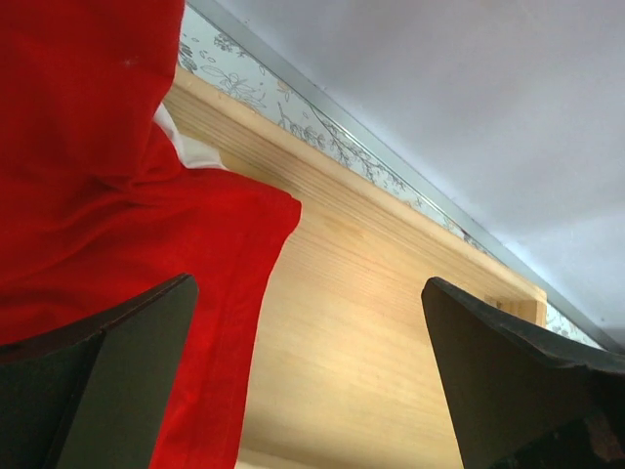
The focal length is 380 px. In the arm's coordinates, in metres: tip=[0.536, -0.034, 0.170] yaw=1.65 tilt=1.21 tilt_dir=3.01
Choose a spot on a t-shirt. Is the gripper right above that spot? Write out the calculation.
T-shirt: at (98, 195)
Spot straight below the gripper: (212, 313)
Offset right in the image ≈ -0.079 m
Offset up in the image ≈ 0.063 m
Image right, in the arm's axes = (cos(yaw), sin(yaw)) = (cos(1.65), sin(1.65)) = (-0.079, 0.997)
Image up, in the arm's axes = (-sin(yaw), cos(yaw)) = (-0.997, -0.079)
Move = offset right · image right + offset up · image up = -0.079 · (-0.079, 0.997) + 0.063 · (-0.997, -0.079) = (-0.057, -0.084) m
Target = tip + move = (0.536, -0.034) + (-0.057, -0.084) = (0.479, -0.118) m
Distance to move = √((-0.057)² + (-0.084)²) = 0.102 m
Lined up (within 0.02 m)? 0.102 ≥ 0.02, so no
